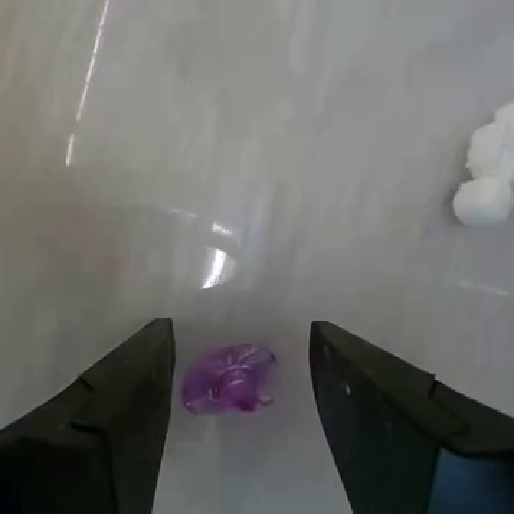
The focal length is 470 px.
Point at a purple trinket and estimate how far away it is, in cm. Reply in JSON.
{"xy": [226, 383], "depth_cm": 11.1}
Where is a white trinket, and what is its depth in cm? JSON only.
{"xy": [497, 166], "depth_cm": 11.9}
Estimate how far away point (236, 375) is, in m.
0.111
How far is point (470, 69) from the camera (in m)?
0.126
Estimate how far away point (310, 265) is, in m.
0.117
